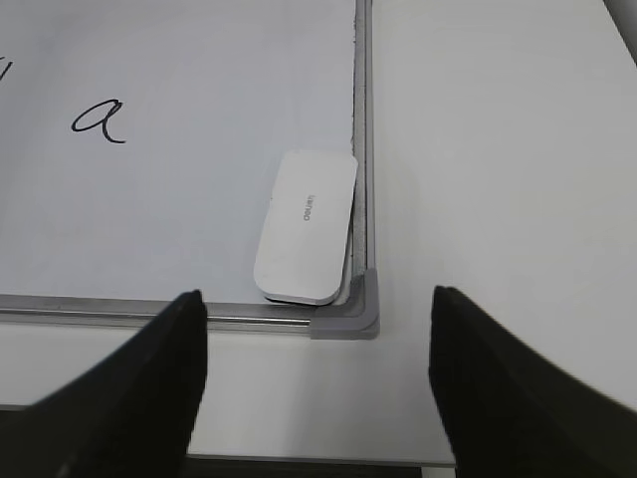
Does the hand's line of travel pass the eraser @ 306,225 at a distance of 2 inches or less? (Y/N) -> N
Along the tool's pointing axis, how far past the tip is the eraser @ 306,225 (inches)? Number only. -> 9.0
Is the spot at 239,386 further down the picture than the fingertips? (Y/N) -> Y
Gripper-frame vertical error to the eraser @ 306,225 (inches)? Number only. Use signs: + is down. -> 3.1
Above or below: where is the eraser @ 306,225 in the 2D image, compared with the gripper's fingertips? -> above
